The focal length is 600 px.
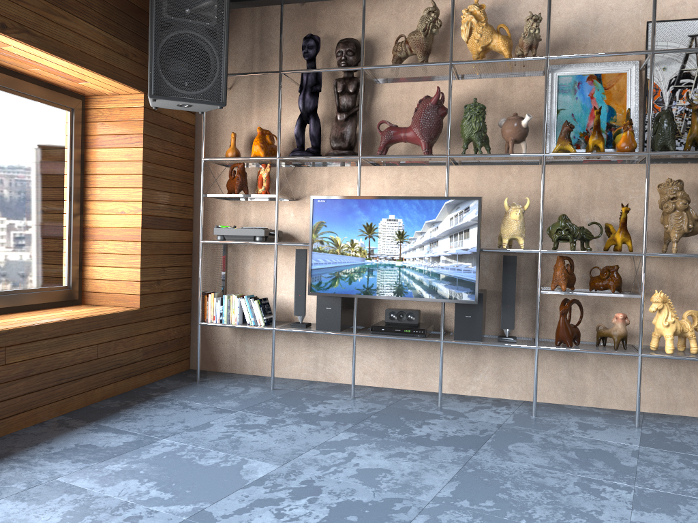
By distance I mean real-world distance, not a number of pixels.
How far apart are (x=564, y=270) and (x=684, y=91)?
1317 millimetres

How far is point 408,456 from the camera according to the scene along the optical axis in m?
2.86

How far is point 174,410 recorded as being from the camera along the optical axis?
3.52 m

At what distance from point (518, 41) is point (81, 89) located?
2869mm

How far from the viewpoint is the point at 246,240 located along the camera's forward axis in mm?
4130

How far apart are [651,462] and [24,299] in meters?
3.56

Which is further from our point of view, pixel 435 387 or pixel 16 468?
pixel 435 387

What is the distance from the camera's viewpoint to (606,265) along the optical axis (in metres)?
3.83

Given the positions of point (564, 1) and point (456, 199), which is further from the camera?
point (564, 1)

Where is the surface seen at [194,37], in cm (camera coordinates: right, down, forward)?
(-91, -131, 355)

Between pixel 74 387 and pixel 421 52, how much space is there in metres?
2.94

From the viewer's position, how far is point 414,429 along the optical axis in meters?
3.29

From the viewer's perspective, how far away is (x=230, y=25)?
4521mm

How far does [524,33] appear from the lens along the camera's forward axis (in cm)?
361

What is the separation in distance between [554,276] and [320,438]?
5.53 ft

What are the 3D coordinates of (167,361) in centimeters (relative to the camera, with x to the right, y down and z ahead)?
(-131, 73, 435)

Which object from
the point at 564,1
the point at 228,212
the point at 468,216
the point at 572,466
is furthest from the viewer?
the point at 228,212

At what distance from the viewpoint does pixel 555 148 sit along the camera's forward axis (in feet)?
11.8

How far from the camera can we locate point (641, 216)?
12.4 ft

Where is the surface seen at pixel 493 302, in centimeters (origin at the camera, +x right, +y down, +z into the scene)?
(96, 28, 403)

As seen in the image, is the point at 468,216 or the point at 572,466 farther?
the point at 468,216

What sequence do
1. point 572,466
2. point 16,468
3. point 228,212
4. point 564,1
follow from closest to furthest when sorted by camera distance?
point 16,468, point 572,466, point 564,1, point 228,212

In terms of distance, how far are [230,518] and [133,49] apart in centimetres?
299
